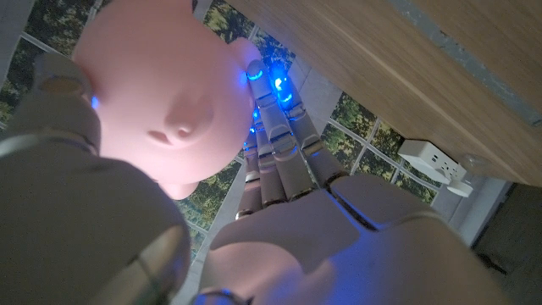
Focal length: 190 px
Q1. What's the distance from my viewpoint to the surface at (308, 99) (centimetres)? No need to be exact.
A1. 48

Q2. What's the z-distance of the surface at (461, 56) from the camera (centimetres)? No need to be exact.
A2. 23

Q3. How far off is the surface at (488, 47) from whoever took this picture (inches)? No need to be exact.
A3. 8

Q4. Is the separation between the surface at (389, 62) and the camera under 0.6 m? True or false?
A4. True.

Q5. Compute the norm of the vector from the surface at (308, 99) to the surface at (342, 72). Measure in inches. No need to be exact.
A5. 4

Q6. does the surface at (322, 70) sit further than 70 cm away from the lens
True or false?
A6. False.

